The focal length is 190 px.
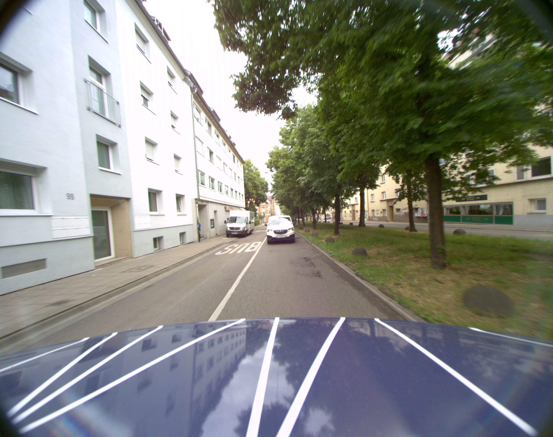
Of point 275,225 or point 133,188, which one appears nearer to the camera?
point 133,188

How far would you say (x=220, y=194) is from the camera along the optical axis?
21.9 meters

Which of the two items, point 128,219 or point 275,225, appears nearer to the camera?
point 128,219

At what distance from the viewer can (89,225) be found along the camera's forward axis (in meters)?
6.96

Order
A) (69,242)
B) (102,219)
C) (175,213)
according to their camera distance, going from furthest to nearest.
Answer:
(175,213) → (102,219) → (69,242)

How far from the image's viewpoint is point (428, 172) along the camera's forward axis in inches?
162

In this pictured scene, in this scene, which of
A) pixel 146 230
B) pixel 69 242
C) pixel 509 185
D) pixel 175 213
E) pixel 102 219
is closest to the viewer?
pixel 69 242

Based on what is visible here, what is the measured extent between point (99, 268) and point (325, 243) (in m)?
9.73

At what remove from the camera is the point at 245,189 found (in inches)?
1465

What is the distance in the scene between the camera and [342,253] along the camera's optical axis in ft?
25.8

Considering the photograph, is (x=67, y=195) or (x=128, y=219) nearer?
(x=67, y=195)

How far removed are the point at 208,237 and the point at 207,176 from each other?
5.61 meters

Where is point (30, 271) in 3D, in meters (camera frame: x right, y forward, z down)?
(-6.83, 5.37, 1.41)

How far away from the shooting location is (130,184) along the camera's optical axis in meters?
9.04

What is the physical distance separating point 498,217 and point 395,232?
36.7 ft

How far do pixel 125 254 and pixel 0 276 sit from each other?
158 inches

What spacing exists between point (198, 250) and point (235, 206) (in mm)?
18203

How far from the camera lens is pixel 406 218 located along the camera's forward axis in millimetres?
28347

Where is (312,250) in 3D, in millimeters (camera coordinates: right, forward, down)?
(1777, 9904, 1501)

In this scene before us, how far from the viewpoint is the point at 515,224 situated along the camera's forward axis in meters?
15.2

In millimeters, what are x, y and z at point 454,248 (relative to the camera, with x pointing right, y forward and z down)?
(6216, 6812, 965)

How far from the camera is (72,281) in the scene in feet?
20.4

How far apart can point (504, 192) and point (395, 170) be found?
20.0m
